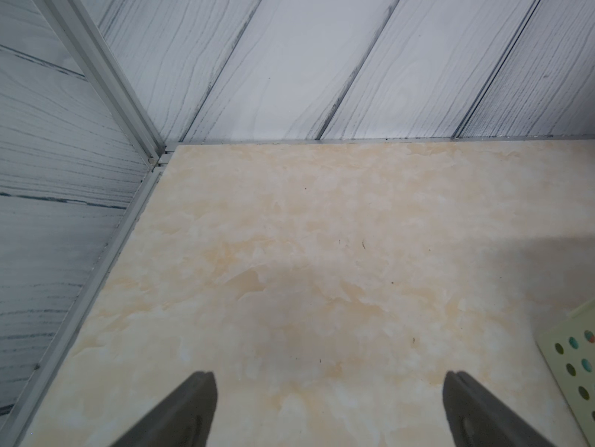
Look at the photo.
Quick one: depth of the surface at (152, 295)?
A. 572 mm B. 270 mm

B. 270 mm

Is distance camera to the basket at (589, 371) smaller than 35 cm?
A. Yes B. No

A. Yes

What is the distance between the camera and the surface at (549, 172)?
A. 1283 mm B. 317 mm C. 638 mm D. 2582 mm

B. 317 mm

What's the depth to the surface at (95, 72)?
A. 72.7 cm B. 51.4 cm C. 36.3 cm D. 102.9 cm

C. 36.3 cm

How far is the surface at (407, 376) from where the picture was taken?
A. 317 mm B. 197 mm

B. 197 mm

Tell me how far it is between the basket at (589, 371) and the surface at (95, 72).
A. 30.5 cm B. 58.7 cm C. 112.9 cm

B. 58.7 cm

